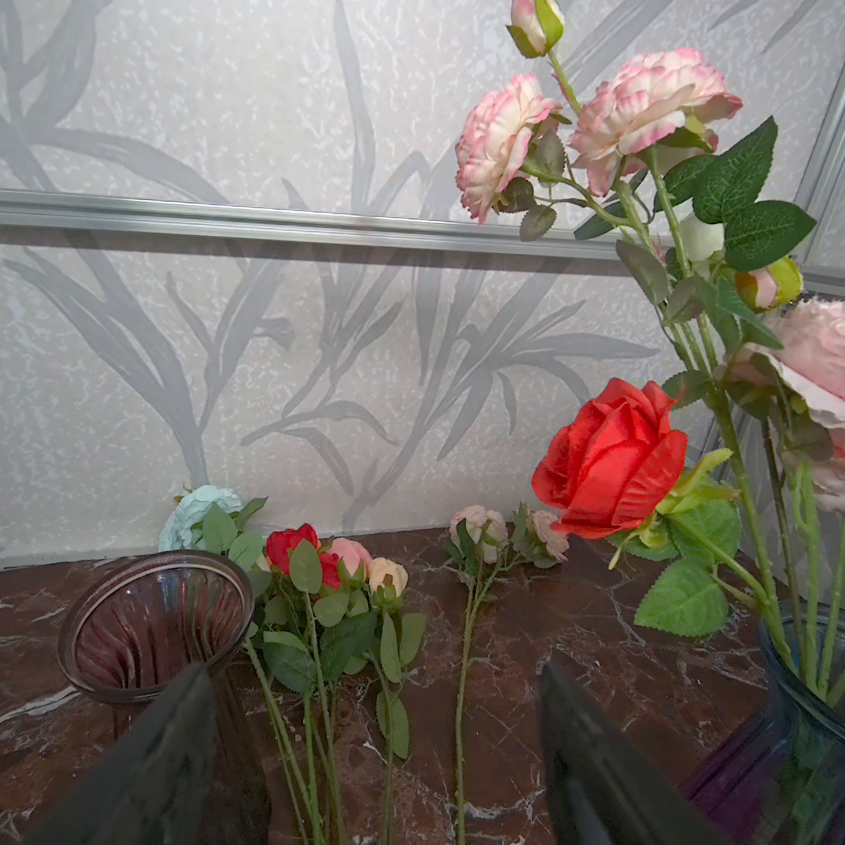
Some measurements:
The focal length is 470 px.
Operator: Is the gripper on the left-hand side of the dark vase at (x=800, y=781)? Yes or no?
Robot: yes
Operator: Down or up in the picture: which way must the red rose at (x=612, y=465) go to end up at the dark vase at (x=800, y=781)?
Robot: down
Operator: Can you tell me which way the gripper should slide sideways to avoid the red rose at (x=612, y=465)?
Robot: left
